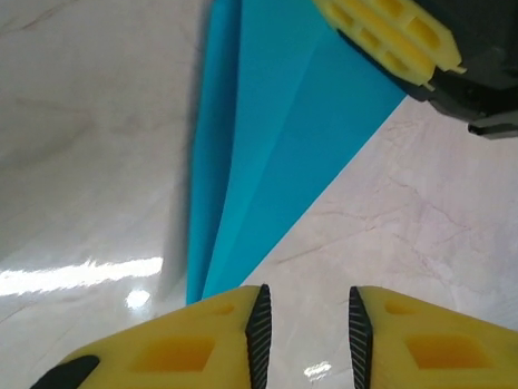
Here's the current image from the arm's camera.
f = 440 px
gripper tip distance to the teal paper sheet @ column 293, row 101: 7.5 cm
